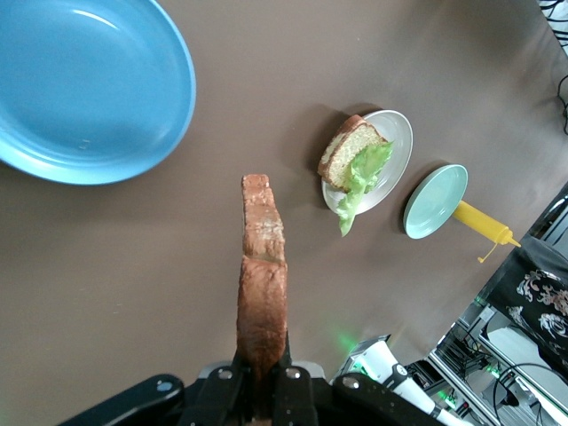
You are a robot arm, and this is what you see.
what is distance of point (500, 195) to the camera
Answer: 105.7 centimeters
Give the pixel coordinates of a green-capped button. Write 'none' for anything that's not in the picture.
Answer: none
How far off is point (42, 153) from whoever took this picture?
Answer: 33.0 centimeters
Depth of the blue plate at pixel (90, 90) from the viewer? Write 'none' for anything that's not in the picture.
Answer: 32.9 centimeters
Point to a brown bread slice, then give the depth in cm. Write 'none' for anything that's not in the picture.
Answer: (263, 266), 13.1 centimeters
